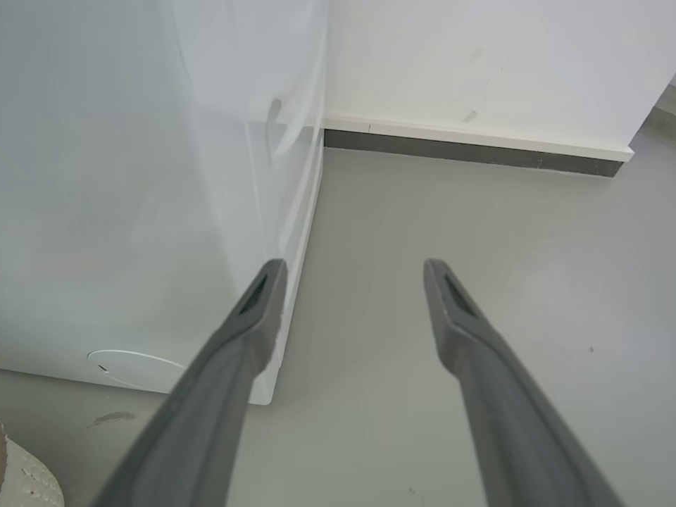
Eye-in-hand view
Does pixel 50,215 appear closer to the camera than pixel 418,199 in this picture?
yes
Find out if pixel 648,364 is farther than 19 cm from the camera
yes
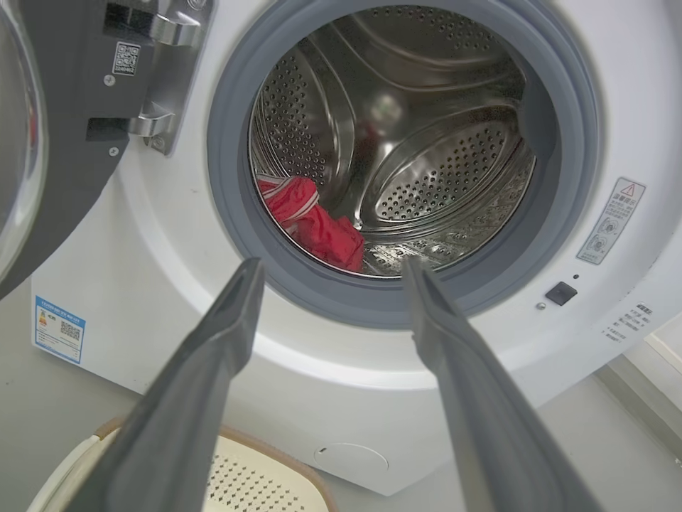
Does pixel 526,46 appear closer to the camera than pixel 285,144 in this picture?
yes
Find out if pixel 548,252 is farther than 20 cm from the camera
yes
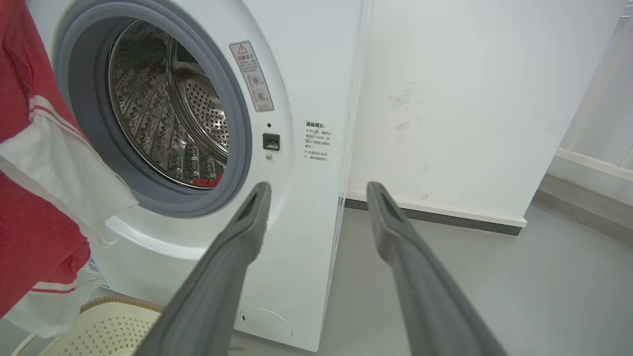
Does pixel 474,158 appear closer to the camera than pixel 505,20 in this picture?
no
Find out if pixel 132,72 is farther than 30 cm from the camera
yes
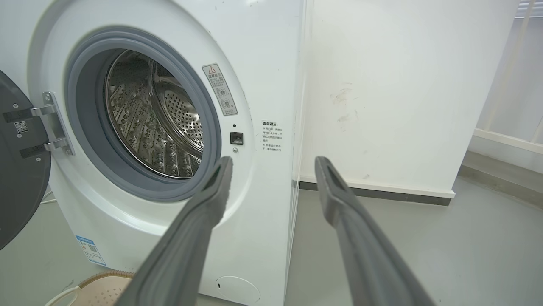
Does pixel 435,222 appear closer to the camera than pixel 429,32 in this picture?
no
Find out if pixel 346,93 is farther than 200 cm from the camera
no
